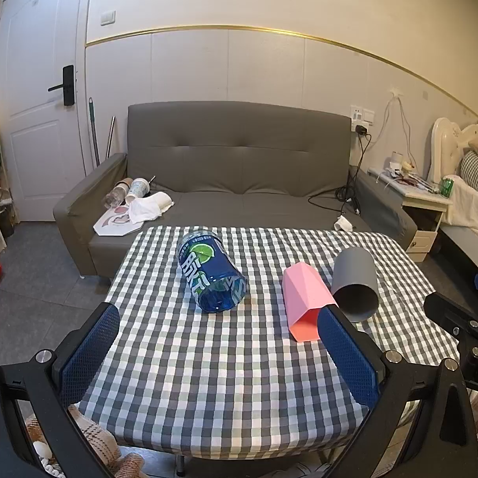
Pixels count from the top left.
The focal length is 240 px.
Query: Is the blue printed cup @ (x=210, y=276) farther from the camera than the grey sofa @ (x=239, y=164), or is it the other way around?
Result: the grey sofa
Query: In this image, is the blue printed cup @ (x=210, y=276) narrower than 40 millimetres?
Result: no
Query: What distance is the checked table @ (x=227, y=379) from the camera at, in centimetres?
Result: 22.7 centimetres
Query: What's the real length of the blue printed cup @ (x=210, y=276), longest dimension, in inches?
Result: 4.8 inches
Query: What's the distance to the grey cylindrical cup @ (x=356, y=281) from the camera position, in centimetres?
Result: 26.5 centimetres
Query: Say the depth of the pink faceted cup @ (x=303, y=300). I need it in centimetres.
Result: 25.7 centimetres
